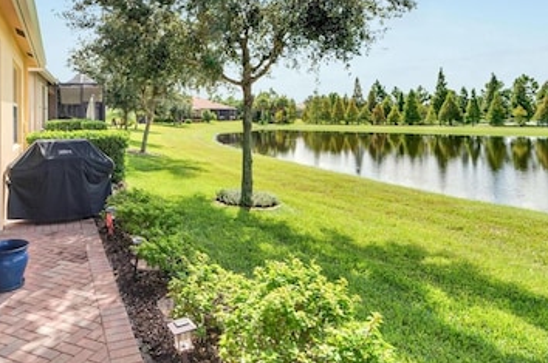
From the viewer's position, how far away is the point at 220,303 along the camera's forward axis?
3.25m

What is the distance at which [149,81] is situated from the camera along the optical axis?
898cm

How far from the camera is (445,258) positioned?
21.5 ft

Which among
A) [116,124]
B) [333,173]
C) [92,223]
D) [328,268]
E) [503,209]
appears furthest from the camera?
[116,124]

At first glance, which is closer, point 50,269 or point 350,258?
point 50,269

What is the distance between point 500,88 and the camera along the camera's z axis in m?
56.2

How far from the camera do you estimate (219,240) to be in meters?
6.36

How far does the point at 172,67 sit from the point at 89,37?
6502 mm

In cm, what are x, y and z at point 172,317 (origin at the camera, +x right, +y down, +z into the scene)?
(-82, 104, 323)

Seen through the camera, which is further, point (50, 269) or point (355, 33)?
point (355, 33)

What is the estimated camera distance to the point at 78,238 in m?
5.82

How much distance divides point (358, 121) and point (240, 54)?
172 ft

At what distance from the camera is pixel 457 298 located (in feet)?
16.6

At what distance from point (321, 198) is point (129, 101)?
13494mm

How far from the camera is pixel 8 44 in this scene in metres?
6.39

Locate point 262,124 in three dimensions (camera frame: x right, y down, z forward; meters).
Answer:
(-2.02, -8.42, 57.29)

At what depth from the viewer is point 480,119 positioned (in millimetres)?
56855

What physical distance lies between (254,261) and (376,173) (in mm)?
13075

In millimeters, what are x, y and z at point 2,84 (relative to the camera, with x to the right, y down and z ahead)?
(-4389, -1561, 5762)

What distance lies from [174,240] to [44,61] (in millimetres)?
8673

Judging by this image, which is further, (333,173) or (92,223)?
(333,173)

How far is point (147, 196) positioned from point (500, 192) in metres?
12.3

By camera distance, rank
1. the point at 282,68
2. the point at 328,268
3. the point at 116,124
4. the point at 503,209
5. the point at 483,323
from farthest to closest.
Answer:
the point at 116,124, the point at 503,209, the point at 282,68, the point at 328,268, the point at 483,323
